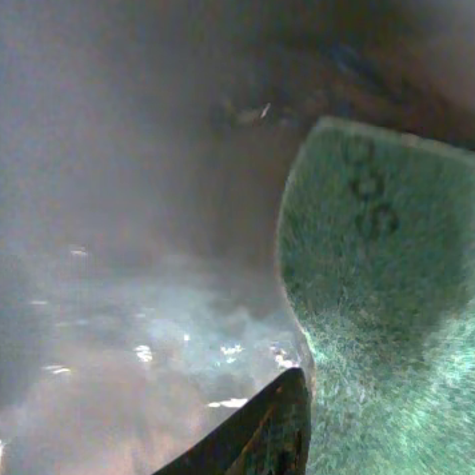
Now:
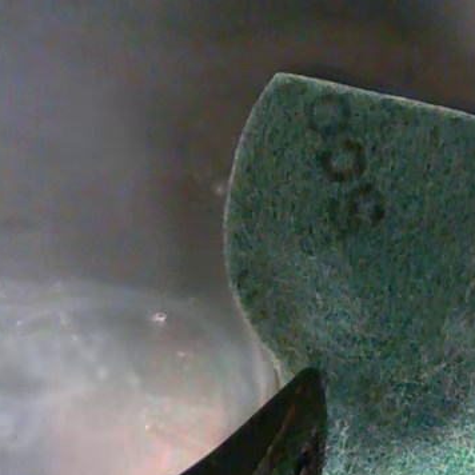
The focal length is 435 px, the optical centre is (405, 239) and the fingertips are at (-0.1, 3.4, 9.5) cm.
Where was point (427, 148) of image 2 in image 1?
[432, 178]
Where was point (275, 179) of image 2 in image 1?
[317, 198]
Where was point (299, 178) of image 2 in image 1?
[335, 197]
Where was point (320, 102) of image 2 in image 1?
[353, 142]
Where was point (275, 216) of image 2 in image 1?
[316, 226]
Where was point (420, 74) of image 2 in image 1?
[431, 123]
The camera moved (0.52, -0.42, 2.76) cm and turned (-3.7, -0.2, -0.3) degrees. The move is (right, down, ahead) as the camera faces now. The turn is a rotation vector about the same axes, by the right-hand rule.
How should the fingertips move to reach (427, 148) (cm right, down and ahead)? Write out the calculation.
Same point in image 1: (432, 178)
Lens distortion: small
With the camera's turn undone = (432, 178) rotated by (3.7, 0.2, 0.3) degrees = (434, 149)
Shift in x = 434 − 427 = 7 px, too small to triangulate
Depth by eye ≈ 9.9 cm
Right of the camera = (x − centre x) × depth / focal length = (427 − 405) × 9.9 / 435 = 0.5 cm
Down from the camera = (y − centre y) × depth / focal length = (148 − 239) × 9.9 / 435 = -2.1 cm
Offset = (right, down, depth) − fingertips = (0.5, -2.1, 9.9) − (-0.1, 3.4, 9.5) = (0.6, -5.5, 0.4) cm
Between the fingers? no
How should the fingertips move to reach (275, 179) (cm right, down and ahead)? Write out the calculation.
Same point in image 1: (317, 198)
Lens distortion: small
With the camera's turn undone = (317, 198) rotated by (3.7, 0.2, 0.3) degrees = (318, 169)
Shift in x = 318 − 275 = 43 px
Pixels from centre = 318 − 405 = -87 px
Depth = (focal length × move right − pixels from centre × move ahead) / shift = (435 × 0.52 − (-87) × 2.76) / 43 = (226.2 − (-240.12)) / 43 = 466.32 / 43 = 10.8 cm
Right of the camera = (x − centre x) × depth / focal length = (275 − 405) × 10.8 / 435 = -3.2 cm
Down from the camera = (y − centre y) × depth / focal length = (179 − 239) × 10.8 / 435 = -1.5 cm
Offset = (right, down, depth) − fingertips = (-3.2, -1.5, 10.8) − (-0.1, 3.4, 9.5) = (-3.1, -4.9, 1.3) cm
Between the fingers? no
